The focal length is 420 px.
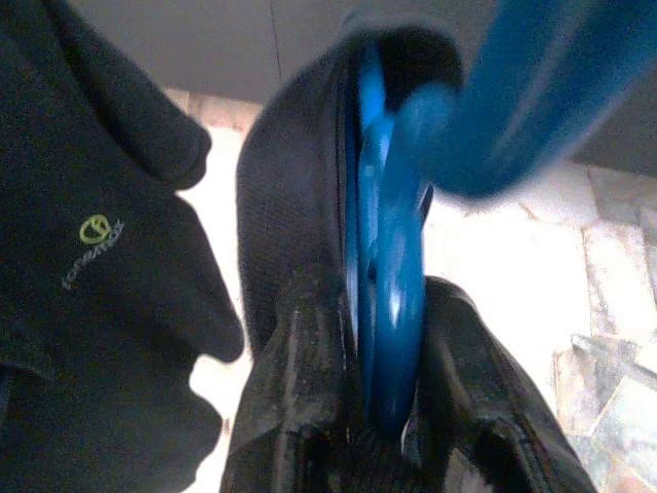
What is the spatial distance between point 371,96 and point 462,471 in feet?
0.258

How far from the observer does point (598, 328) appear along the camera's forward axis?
86.7 cm

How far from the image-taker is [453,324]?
0.228 ft

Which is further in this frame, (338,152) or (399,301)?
(338,152)

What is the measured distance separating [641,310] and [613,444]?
0.961 feet

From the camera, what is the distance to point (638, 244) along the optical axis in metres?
0.960

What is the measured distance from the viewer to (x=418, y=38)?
0.101 meters

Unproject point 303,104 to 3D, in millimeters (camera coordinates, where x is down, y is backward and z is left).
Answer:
(-36, -107, 8)

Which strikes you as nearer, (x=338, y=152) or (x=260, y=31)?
(x=338, y=152)

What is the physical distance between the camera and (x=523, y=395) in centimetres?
6.1

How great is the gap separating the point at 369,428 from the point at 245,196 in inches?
2.47

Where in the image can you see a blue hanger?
(387, 257)

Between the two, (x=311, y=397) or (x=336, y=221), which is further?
(x=336, y=221)

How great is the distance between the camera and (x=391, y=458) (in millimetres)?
69

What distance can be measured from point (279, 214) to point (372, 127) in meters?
0.032

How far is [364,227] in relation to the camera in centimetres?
8.8

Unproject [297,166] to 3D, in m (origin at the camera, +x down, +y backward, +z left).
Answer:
(-0.020, -0.108, 0.009)

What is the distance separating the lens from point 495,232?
3.224ft
